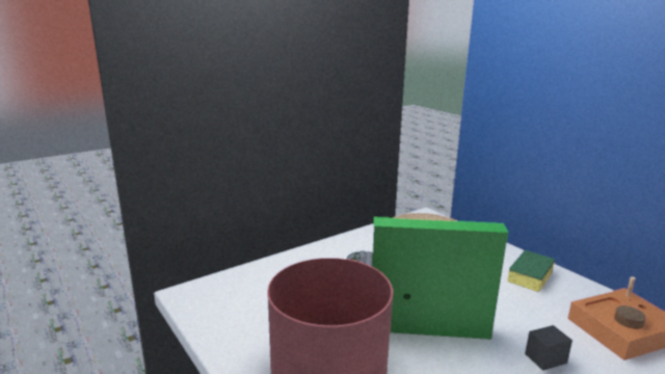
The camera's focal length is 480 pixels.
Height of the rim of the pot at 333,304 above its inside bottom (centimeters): 13
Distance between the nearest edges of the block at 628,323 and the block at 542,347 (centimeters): 9
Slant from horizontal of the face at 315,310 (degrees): 90
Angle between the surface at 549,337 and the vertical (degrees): 90
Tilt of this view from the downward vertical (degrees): 69
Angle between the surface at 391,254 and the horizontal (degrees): 90
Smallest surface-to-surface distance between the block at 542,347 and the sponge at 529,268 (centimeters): 17
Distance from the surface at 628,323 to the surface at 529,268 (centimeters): 21
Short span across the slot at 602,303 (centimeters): 2
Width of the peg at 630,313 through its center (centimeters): 4
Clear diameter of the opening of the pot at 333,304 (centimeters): 18
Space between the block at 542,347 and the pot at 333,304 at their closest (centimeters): 23
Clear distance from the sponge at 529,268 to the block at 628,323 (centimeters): 9
